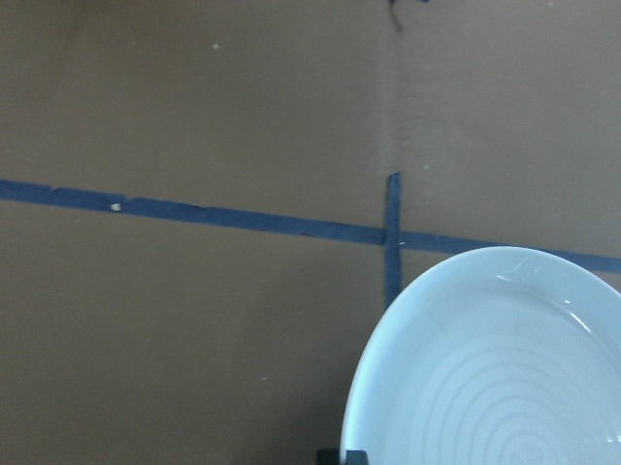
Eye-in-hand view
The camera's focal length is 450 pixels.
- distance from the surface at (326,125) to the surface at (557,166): 15.4 centimetres
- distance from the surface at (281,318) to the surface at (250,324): 1.5 centimetres
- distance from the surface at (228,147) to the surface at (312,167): 4.6 centimetres
